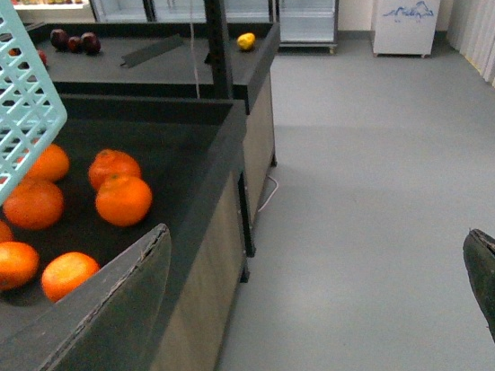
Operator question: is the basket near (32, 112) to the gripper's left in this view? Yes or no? yes
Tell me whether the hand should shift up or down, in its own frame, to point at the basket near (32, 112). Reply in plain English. Move down.
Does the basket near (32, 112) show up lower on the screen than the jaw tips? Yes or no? No.
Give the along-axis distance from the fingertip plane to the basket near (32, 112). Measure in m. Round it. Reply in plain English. Roughly 0.28 meters ahead of the tips.
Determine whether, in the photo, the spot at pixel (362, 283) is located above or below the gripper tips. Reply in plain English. The spot at pixel (362, 283) appears below the gripper tips in the photo.
